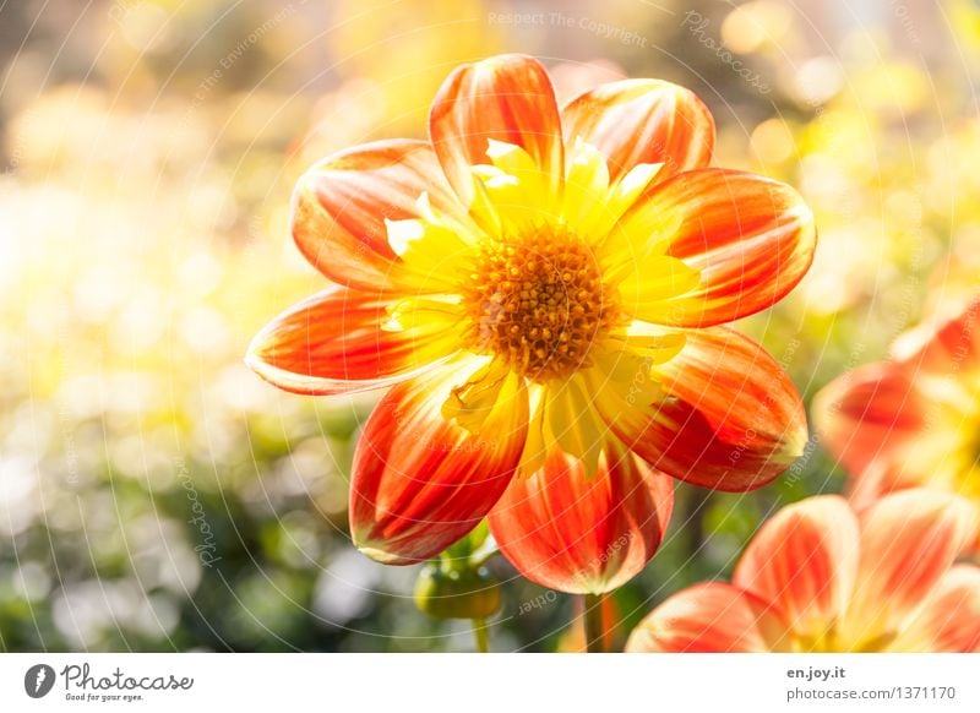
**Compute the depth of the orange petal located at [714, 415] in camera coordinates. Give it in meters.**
It's roughly 0.22 meters from the lens.

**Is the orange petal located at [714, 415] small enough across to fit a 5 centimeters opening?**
yes

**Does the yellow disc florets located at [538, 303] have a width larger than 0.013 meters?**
yes

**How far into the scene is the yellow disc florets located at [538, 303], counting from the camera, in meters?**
0.21 meters from the camera.

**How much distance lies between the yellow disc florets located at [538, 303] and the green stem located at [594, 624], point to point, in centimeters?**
It's about 6 centimeters.

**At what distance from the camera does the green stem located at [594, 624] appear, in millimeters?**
That's 227 millimeters.

